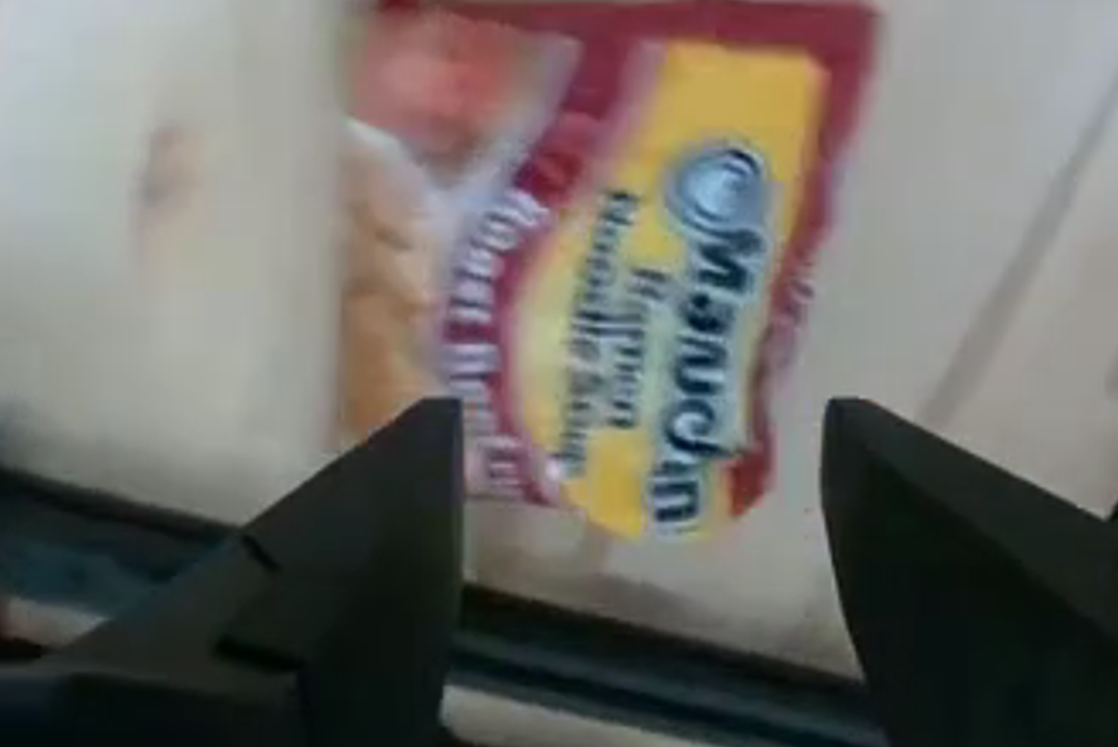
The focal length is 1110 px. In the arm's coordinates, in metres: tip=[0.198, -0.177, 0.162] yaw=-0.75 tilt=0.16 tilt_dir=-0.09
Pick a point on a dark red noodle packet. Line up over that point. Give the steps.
Dark red noodle packet: pixel (601, 250)
Going straight down, the gripper lands at: (518, 200)
Gap right in the image ≈ 0.017 m
Gap up in the image ≈ -0.010 m
Image right, in the arm's axes = (cos(yaw), sin(yaw)) = (cos(-0.75), sin(-0.75)) = (0.732, -0.682)
Image up, in the arm's axes = (-sin(yaw), cos(yaw)) = (0.682, 0.732)
Move = gap right · image right + gap up · image up = 0.017 · (0.732, -0.682) + (-0.010) · (0.682, 0.732) = (0.006, -0.019) m
Target = tip + move = (0.198, -0.177) + (0.006, -0.019) = (0.204, -0.196) m
Distance to move = √(0.006² + (-0.019)²) = 0.01992 m
Lined up before moving (within 0.02 m)? 0.01992 < 0.02, so yes
